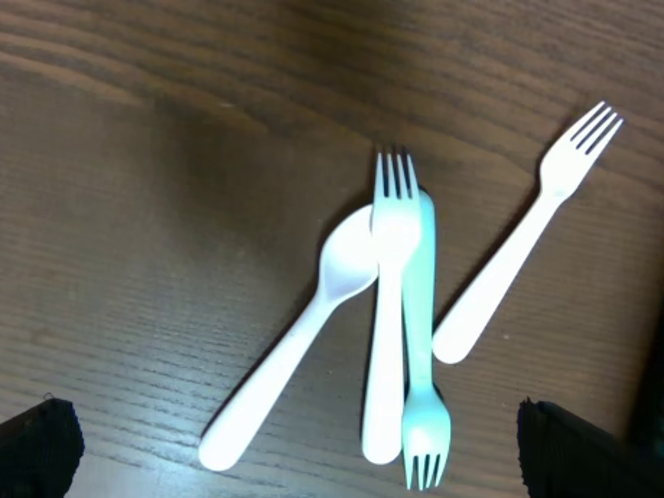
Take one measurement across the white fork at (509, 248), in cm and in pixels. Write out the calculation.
Physical span ≈ 16.9 cm
Opposite edges: (437, 358), (605, 106)
Span in the image = sqrt((605 - 437)^2 + (358 - 106)^2) = 303 px
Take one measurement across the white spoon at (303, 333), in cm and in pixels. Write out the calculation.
Physical span ≈ 14.4 cm
Opposite edges: (218, 469), (370, 229)
Span in the image = sqrt((370 - 218)^2 + (469 - 229)^2) = 284 px
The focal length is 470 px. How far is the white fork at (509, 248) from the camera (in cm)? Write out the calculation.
Depth = focal length * physical span / span in the image = 470 * 16.9 / 303 = 26.2 cm
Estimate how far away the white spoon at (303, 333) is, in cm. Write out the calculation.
Depth = focal length * physical span / span in the image = 470 * 14.4 / 284 = 23.8 cm
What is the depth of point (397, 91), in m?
0.247
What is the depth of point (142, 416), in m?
0.237
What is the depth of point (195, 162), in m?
0.237
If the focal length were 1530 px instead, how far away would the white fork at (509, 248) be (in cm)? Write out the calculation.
Depth = focal length * physical span / span in the image = 1530 * 16.9 / 303 = 85.3 cm
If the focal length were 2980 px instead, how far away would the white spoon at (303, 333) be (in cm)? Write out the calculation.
Depth = focal length * physical span / span in the image = 2980 * 14.4 / 284 = 151.1 cm
